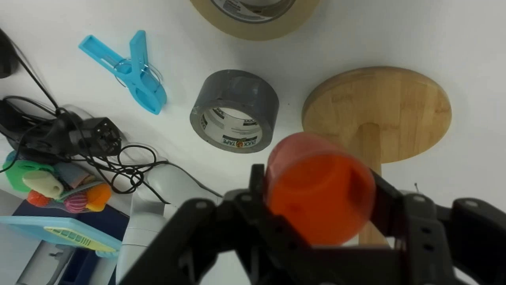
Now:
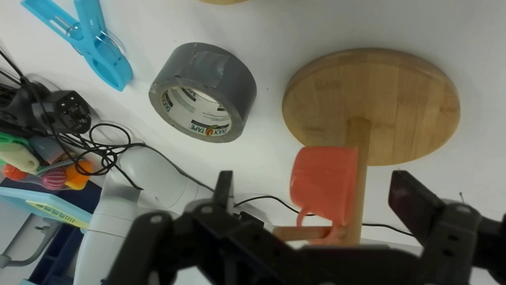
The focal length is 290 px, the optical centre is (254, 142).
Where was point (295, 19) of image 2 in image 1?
[314, 48]
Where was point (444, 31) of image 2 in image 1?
[434, 51]
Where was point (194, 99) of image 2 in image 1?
[223, 117]
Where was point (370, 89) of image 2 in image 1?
[378, 98]
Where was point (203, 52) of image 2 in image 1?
[237, 78]
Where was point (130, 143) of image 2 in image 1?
[155, 161]
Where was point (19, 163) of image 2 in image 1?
[44, 189]
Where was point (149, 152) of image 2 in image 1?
[172, 168]
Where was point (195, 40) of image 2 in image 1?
[228, 68]
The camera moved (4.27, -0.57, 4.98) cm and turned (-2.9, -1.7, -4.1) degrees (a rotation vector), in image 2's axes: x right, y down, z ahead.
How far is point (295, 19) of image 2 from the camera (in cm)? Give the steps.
Same point in image 1: (314, 48)
Lens distortion: small
Corrected for the turn = (314, 48) rotated by (2.9, 1.7, 4.1) degrees = (331, 36)
Shift in x = 331 - 295 = 36 px
Pixels from centre = 331 - 254 = 77 px
Depth = (focal length · move right - pixels from centre · move ahead) / shift = (290 · 4.27 - 77 · 4.98) / 36 = (1238.3 - 383.46) / 36 = 854.84 / 36 = 23.7 cm
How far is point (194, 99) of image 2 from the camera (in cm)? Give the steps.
Same point in image 1: (223, 117)
Lens distortion: small
Corrected for the turn = (223, 117) rotated by (2.9, 1.7, 4.1) degrees = (234, 100)
Shift in x = 234 - 194 = 40 px
Pixels from centre = 234 - 254 = -20 px
Depth = (focal length · move right - pixels from centre · move ahead) / shift = (290 · 4.27 - (-20) · 4.98) / 40 = (1238.3 - (-99.6)) / 40 = 1337.9 / 40 = 33.4 cm
